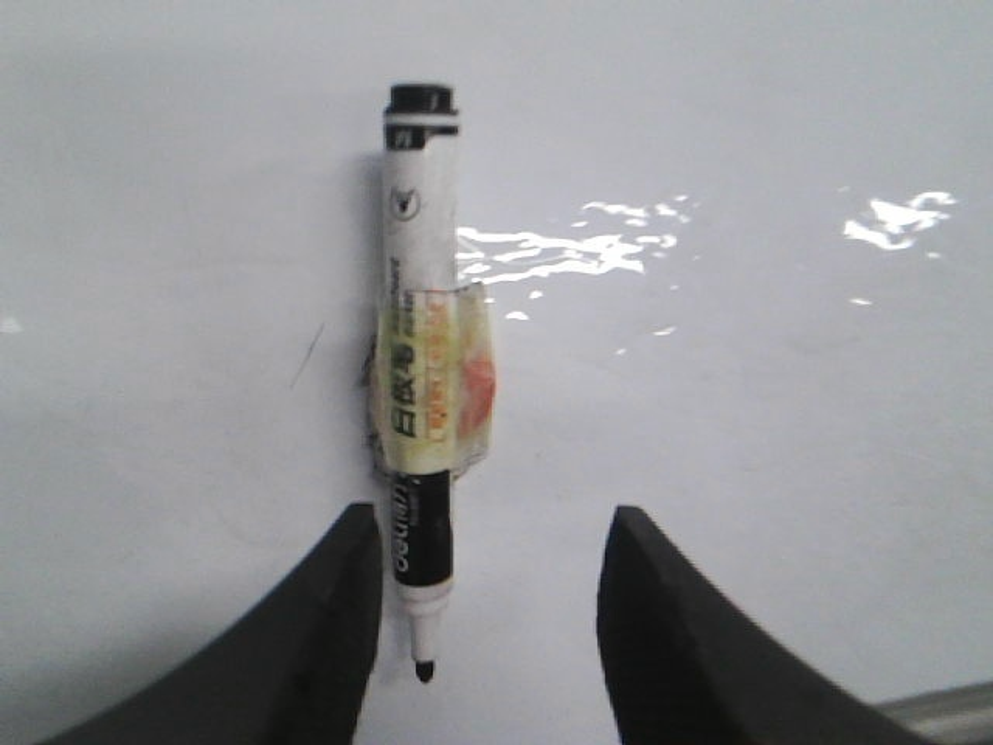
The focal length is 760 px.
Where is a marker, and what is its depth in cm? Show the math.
Position in the image: (419, 357)
Endpoints: (418, 84), (418, 677)
Span in the image = 677 - 84 = 593 px
Actual span ~ 13.7 cm
Distance = focal length * actual span / span in the image = 760 * 13.7 / 593 = 17.6 cm
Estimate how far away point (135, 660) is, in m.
0.191
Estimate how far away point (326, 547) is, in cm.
9.6
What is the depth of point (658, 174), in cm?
18.8
